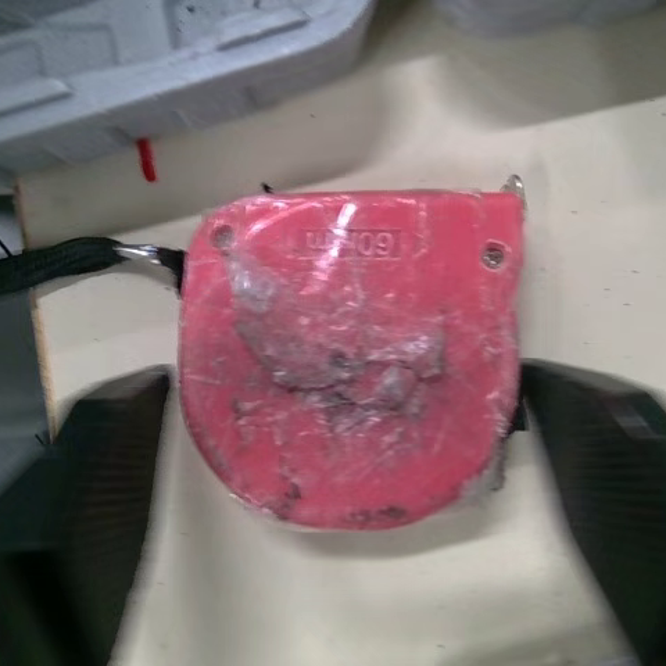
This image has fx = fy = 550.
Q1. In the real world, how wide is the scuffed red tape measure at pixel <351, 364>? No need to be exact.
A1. about 5 centimeters

